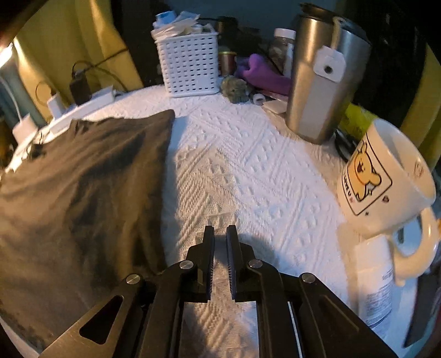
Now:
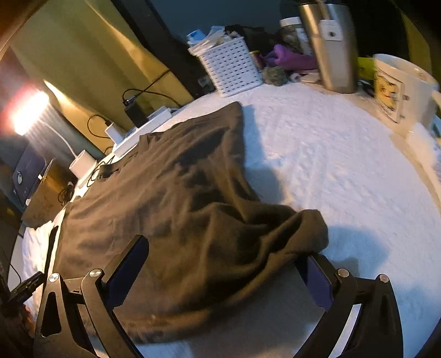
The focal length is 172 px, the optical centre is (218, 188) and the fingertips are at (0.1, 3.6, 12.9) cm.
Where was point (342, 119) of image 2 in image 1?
[285, 184]
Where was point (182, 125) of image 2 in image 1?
[107, 124]
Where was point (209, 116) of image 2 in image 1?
[136, 122]
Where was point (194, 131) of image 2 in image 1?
[112, 137]
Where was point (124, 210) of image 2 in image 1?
[29, 219]
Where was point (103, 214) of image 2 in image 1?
[19, 210]
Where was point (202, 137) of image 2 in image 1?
[111, 153]
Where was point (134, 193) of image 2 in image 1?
[41, 200]
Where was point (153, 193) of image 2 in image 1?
[49, 219]
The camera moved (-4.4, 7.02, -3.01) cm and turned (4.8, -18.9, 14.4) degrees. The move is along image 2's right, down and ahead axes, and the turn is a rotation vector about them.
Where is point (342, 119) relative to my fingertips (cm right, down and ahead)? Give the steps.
Same point in image 1: (285, 184)
Lens distortion: too large to triangulate
Depth ≈ 15.5 cm
Right of the camera ≈ 15.2 cm
Down from the camera ≈ -8.4 cm
Offset = (right, down, depth) - fingertips = (15.2, -8.4, 15.5) - (0.1, 3.6, 12.9) = (15.1, -12.0, 2.6) cm
Between the fingers? no
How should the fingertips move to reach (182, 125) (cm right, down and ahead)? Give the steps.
Same point in image 1: (107, 124)
Lens distortion: noticeable, but triangulation still works here
Corrected for the turn = (107, 124) rotated by (-4.8, 18.9, -14.4) degrees = (168, 166)
Disparity in y = 166 - 125 = 41 px
Pixels from centre = 166 - 188 = -22 px
Depth = (focal length * move down - pixels from centre * move ahead) / disparity = (172 * 7.02 - (-22) * (-3.01)) / 41 = (1207.44 - 66.22) / 41 = 1141.22 / 41 = 27.8 cm
Right of the camera ≈ -6.2 cm
Down from the camera ≈ -10.9 cm
Offset = (right, down, depth) - fingertips = (-6.2, -10.9, 27.8) - (0.1, 3.6, 12.9) = (-6.3, -14.5, 14.9) cm
Between the fingers? no
